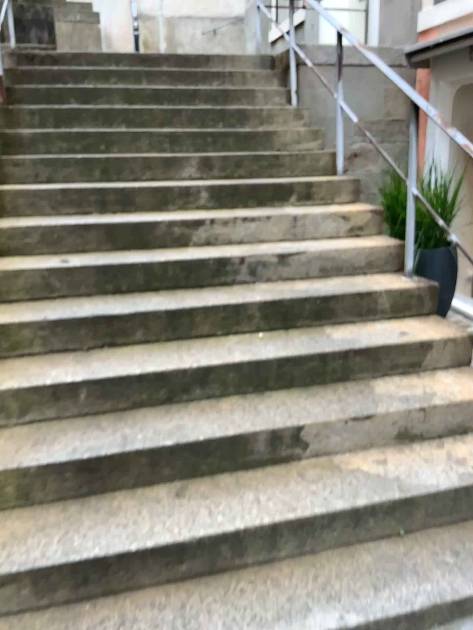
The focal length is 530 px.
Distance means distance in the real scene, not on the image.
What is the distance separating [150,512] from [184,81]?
12.5 ft

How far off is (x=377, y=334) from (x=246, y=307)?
66 centimetres

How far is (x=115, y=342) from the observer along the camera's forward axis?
7.91 feet

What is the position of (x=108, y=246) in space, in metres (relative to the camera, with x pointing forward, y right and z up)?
(2.90, -0.70, 0.34)

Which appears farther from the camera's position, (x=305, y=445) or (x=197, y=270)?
(x=197, y=270)

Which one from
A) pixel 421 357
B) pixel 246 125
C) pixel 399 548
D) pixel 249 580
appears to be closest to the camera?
pixel 249 580

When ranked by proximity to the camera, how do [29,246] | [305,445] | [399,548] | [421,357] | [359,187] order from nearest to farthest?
[399,548]
[305,445]
[421,357]
[29,246]
[359,187]

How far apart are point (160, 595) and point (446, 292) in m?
2.73

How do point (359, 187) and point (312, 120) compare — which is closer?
point (359, 187)

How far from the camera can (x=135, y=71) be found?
4.66 meters

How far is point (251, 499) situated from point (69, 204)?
6.81ft

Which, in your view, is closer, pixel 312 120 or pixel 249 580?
pixel 249 580

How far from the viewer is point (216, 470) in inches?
81.1

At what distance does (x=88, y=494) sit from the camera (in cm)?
193

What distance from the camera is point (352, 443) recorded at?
2172 mm

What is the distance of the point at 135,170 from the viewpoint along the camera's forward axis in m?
3.51

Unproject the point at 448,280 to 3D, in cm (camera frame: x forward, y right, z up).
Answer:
(361, 145, 19)

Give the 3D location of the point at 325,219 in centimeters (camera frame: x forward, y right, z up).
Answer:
(334, 57, 56)

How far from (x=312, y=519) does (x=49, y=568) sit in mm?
886

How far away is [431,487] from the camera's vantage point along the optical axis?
78.4 inches

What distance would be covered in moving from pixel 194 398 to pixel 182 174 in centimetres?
180

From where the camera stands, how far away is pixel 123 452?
1.97m

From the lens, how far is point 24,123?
148 inches
